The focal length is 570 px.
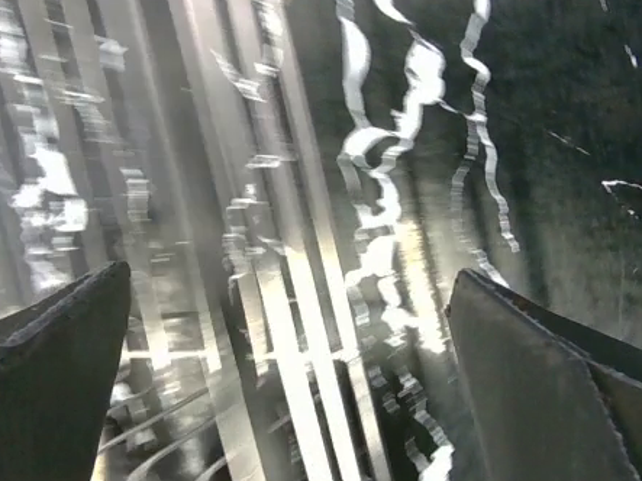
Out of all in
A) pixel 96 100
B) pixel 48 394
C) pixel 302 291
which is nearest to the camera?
pixel 48 394

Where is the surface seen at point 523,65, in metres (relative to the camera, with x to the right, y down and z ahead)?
(0.066, -0.057, 0.186)

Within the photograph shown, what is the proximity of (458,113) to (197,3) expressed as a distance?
0.408ft

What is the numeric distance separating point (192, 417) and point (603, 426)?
0.859ft

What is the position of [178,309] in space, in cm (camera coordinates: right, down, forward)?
(-7.3, 3.5, 29.1)

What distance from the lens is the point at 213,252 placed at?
270 mm

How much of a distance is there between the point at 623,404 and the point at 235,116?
0.201 meters

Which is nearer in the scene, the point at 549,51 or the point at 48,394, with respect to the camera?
the point at 48,394

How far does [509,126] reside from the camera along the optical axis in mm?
193

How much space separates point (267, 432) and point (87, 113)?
0.188 m

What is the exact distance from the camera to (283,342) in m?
0.263

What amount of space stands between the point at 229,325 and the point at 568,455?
0.205 metres

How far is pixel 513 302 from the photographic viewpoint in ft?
0.382

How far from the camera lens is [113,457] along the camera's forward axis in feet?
1.153

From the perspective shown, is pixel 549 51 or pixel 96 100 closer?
pixel 549 51

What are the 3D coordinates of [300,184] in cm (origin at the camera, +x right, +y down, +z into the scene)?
(-0.9, -2.4, 23.8)

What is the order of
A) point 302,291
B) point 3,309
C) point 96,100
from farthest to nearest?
point 3,309 → point 96,100 → point 302,291

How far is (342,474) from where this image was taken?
26.6cm

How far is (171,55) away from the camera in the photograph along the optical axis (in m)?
0.253

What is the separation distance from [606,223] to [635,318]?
32 millimetres

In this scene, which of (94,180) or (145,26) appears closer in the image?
(145,26)

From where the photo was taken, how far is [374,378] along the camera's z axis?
24.4cm

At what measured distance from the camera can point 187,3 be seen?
242 millimetres
